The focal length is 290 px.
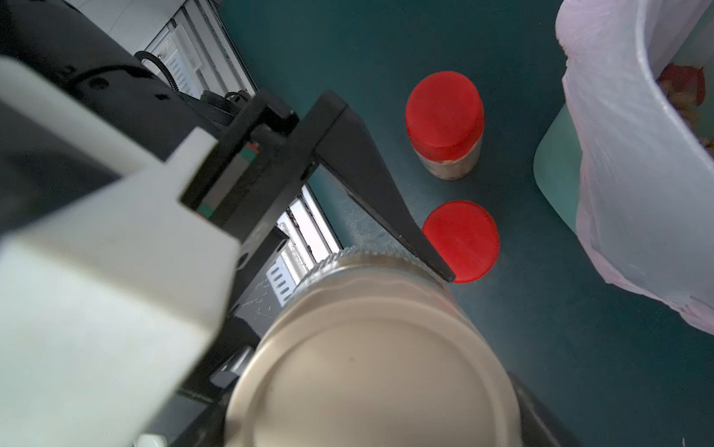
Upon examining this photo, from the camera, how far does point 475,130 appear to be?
25.3cm

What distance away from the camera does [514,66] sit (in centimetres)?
35.6

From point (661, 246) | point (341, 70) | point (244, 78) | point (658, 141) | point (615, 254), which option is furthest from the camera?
point (244, 78)

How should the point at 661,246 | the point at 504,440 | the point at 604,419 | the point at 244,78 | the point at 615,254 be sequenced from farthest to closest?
the point at 244,78
the point at 604,419
the point at 615,254
the point at 661,246
the point at 504,440

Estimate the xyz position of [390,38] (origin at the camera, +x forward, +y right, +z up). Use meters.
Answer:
(0.417, 0.050, 0.247)

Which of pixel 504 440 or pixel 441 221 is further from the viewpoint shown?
pixel 441 221

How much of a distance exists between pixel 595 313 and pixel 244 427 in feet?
1.268

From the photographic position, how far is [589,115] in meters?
0.139

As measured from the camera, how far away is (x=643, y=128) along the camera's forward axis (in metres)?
0.113

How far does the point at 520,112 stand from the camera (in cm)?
35.1

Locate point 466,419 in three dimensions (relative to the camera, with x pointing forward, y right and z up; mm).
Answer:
(72, 28, -47)

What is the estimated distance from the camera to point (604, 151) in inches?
5.46

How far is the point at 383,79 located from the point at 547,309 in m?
0.355

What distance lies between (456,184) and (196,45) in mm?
494

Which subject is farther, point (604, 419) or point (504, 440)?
point (604, 419)

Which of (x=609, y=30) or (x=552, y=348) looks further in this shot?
(x=552, y=348)

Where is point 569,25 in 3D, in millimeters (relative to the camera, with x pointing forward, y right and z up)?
(148, 112, 97)

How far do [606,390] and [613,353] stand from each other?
0.131 ft

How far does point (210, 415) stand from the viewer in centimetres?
8.3

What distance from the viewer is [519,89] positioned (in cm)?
35.3

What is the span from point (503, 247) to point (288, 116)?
31.9 cm

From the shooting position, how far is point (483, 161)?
364 millimetres

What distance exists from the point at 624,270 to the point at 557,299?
209 millimetres
